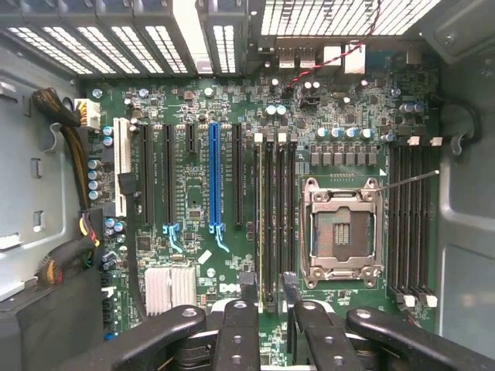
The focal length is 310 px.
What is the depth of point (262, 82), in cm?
27.6
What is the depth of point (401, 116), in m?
0.28
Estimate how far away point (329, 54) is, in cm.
24.8
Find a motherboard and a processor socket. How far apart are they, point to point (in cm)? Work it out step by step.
Motherboard: pixel (261, 173), depth ≈ 27.7 cm
Processor socket: pixel (341, 220), depth ≈ 28.0 cm
Offset in the image plane ≈ 8.5 cm
Depth offset = 28.0 - 27.7 = 0.3 cm
Straight-line distance = √(offset in the image plane² + depth offset²) = √(8.5² + 0.3²) = 8.5 cm
